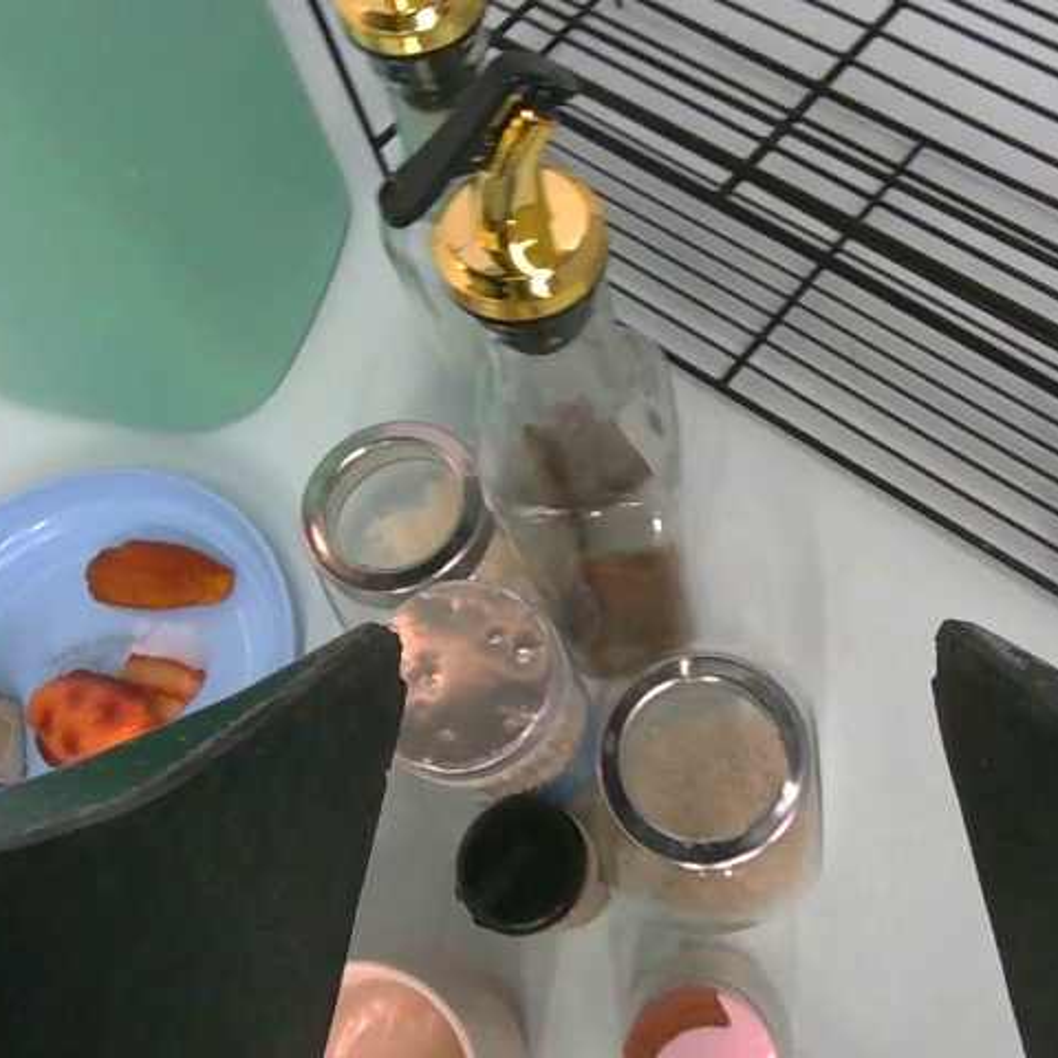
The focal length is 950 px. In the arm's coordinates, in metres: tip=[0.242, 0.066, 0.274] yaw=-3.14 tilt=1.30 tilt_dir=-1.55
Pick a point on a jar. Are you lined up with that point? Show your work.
Jar: at (710, 732)
Going straight down, the gripper lands at: (708, 794)
Gap right in the image ≈ 0.001 m
Gap up in the image ≈ 0.019 m
Image right, in the arm's axes = (cos(yaw), sin(yaw)) = (cos(-3.14), sin(-3.14)) = (-1.000, -0.002)
Image up, in the arm's axes = (-sin(yaw), cos(yaw)) = (0.002, -1.000)
Move = gap right × image right + gap up × image up = 0.001 × (-1.000, -0.002) + 0.019 × (0.002, -1.000) = (-0.001, -0.019) m
New position = tip + move = (0.242, 0.066) + (-0.001, -0.019) = (0.241, 0.047) m
Length of the move = √((-0.001)² + (-0.019)²) = 0.019 m
Lined up (within 0.02 m)? 0.019 < 0.02, so yes
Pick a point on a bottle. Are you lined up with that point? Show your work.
Bottle: at (580, 424)
Going straight down, the gripper lands at: (708, 794)
Gap right in the image ≈ -0.025 m
Gap up in the image ≈ 0.069 m
Image right, in the arm's axes = (cos(yaw), sin(yaw)) = (cos(-3.14), sin(-3.14)) = (-1.000, -0.002)
Image up, in the arm's axes = (-sin(yaw), cos(yaw)) = (0.002, -1.000)
Move = gap right × image right + gap up × image up = -0.025 × (-1.000, -0.002) + 0.069 × (0.002, -1.000) = (0.025, -0.069) m
New position = tip + move = (0.242, 0.066) + (0.025, -0.069) = (0.267, -0.003) m
Length of the move = √(0.025² + (-0.069)²) = 0.073 m
Lined up (within 0.02 m)? 0.073 ≥ 0.02, so no
